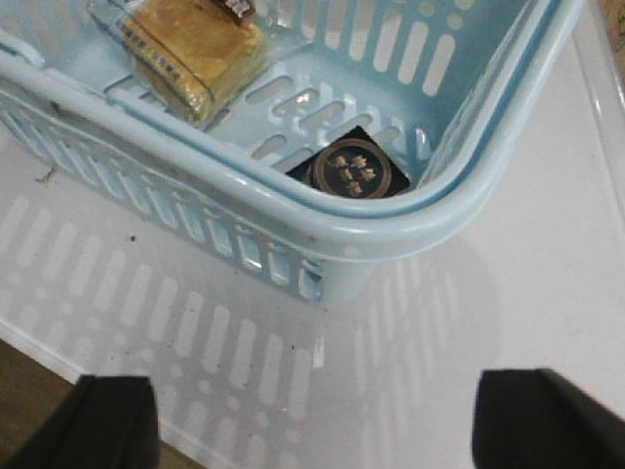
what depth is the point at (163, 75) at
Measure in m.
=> about 0.412m
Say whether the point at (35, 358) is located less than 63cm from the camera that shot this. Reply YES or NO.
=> YES
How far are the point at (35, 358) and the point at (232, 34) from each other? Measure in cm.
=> about 23.7cm
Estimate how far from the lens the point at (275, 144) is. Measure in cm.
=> about 44.5cm
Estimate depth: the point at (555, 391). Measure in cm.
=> about 9.9cm
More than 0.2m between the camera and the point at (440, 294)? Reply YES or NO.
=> YES
